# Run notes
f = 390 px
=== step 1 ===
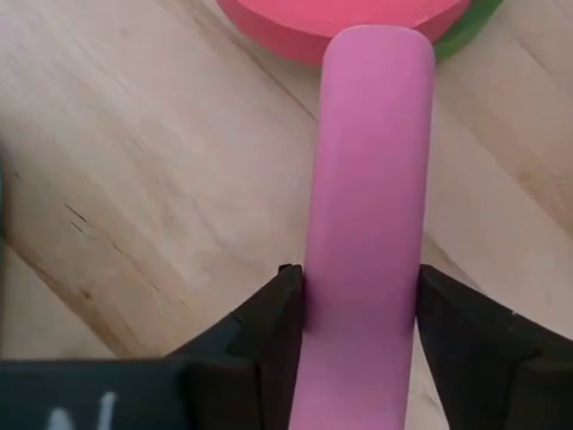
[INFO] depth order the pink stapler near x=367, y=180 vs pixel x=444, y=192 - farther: pixel x=444, y=192
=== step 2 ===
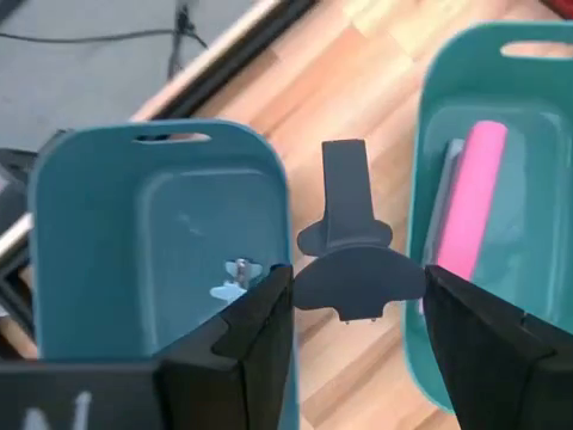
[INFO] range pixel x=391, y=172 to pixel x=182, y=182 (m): 0.210
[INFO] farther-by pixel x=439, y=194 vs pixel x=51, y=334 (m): 0.056
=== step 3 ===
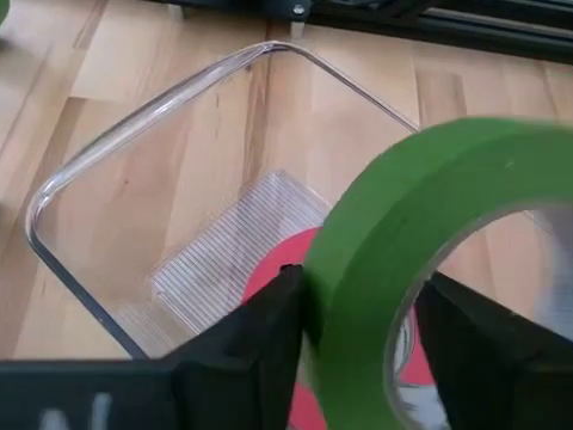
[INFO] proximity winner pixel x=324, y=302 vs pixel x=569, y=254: pixel x=324, y=302
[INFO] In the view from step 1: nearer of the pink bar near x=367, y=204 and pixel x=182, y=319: pink bar near x=367, y=204
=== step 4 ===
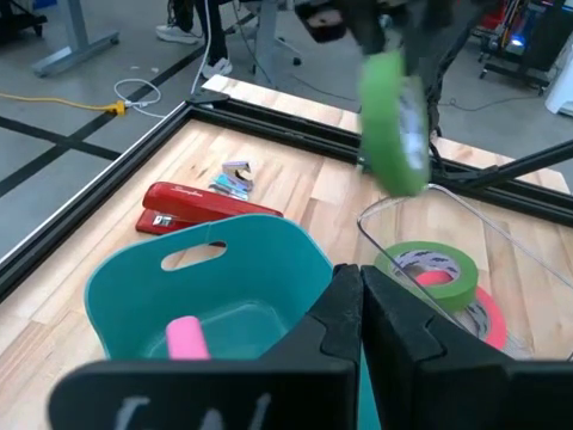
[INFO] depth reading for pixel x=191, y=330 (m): 0.319
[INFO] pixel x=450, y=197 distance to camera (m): 0.635
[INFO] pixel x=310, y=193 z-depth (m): 0.595
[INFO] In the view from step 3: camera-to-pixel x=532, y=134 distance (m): 0.081
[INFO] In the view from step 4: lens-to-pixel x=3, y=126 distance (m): 2.028
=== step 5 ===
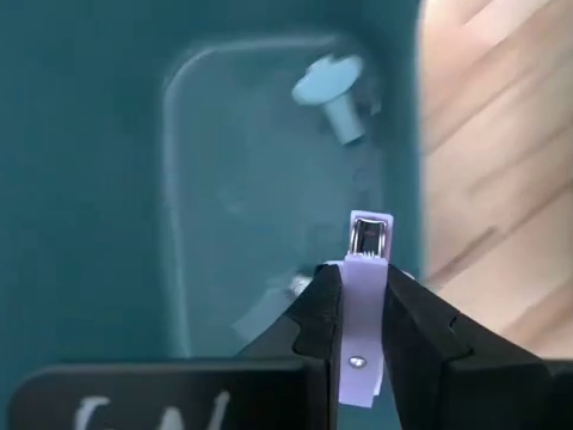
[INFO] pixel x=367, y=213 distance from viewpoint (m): 0.100
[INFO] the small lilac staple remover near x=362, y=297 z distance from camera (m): 0.096
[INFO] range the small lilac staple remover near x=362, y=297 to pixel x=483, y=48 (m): 0.211
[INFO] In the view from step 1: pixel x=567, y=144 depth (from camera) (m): 0.163
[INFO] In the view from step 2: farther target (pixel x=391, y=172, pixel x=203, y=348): pixel x=391, y=172
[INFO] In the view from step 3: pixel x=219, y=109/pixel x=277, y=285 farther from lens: pixel x=219, y=109
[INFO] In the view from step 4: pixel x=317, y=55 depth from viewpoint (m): 3.246
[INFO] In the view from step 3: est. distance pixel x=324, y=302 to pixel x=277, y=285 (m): 0.012
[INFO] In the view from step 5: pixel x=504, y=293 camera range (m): 0.229
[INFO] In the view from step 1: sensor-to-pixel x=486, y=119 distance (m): 0.168
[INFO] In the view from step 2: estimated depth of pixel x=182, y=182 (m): 0.401
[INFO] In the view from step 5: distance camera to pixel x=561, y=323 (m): 0.221
